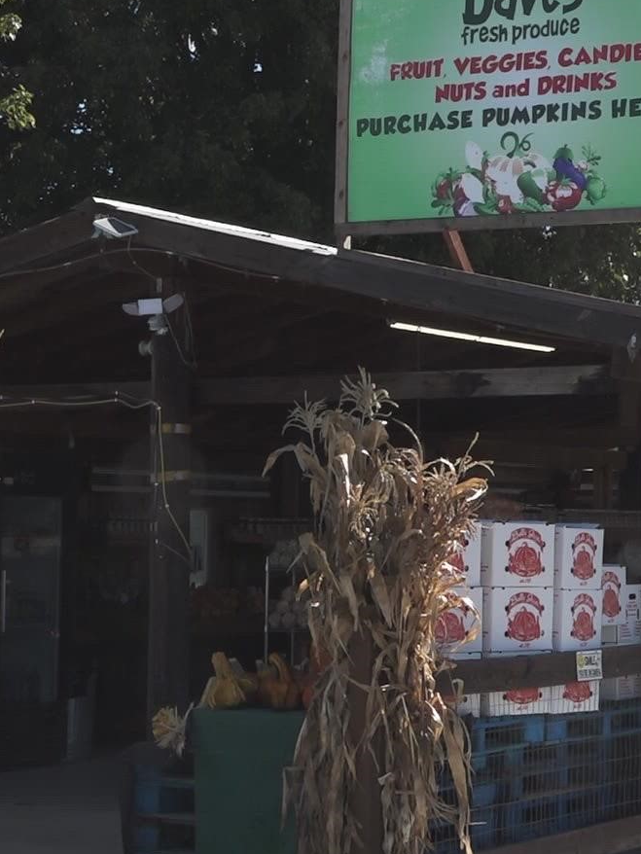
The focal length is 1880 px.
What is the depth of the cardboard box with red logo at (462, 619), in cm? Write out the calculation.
Edge pixels: (459, 586), (458, 659)
Real size ≈ 30.4 cm
Apparent size = √((459 - 458)² + (659 - 586)²) = 73 px
Depth = focal length · real size / apparent size = 1880 · 30.4 / 73 = 782.9 cm
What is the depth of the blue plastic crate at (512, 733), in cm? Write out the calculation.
Edge pixels: (469, 734), (545, 730)
Real size ≈ 33.1 cm
Apparent size = √((545 - 469)² + (734 - 730)²) = 76 px
Depth = focal length · real size / apparent size = 1880 · 33.1 / 76 = 818.8 cm
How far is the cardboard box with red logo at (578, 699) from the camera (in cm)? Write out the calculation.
Edge pixels: (549, 698), (600, 697)
Real size ≈ 23.2 cm
Apparent size = √((600 - 549)² + (698 - 697)²) = 51 px
Depth = focal length · real size / apparent size = 1880 · 23.2 / 51 = 855.2 cm
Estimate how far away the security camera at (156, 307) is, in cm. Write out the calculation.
Edge pixels: (123, 310), (183, 302)
Real size ≈ 33.1 cm
Apparent size = √((183 - 123)² + (310 - 302)²) = 61 px
Depth = focal length · real size / apparent size = 1880 · 33.1 / 61 = 1020.1 cm
